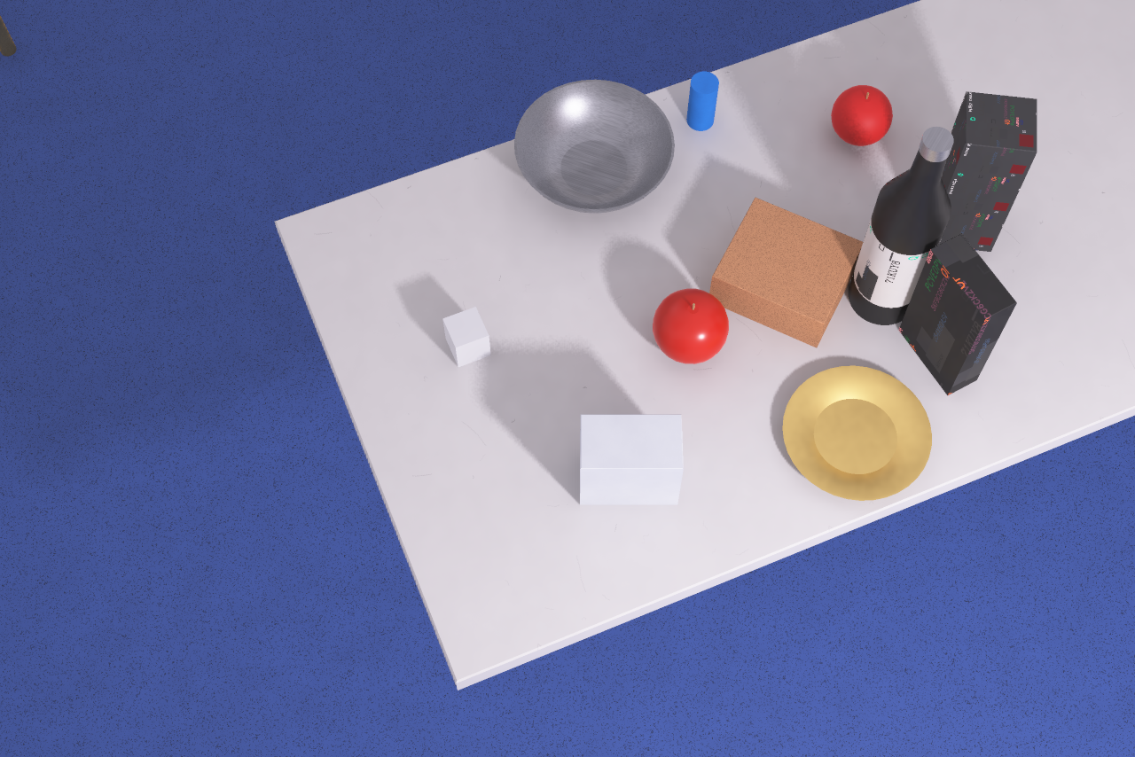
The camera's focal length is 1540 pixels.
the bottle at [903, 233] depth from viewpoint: 1.56 m
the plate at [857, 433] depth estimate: 1.66 m
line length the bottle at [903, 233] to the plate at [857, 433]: 0.23 m
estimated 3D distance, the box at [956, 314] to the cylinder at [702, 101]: 0.41 m
